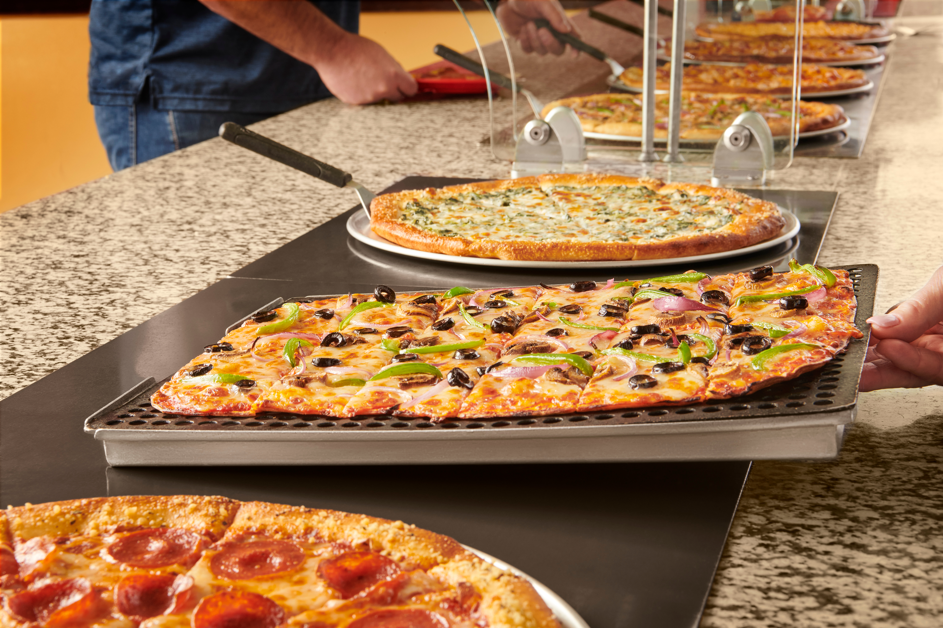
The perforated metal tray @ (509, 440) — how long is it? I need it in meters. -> 0.407 m.
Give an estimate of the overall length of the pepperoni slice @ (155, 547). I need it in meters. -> 0.045 m.
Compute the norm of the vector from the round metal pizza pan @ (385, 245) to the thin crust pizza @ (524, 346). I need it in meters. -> 0.395 m.
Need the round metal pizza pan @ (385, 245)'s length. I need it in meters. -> 0.375 m.
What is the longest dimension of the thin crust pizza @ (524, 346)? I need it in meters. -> 0.415 m.
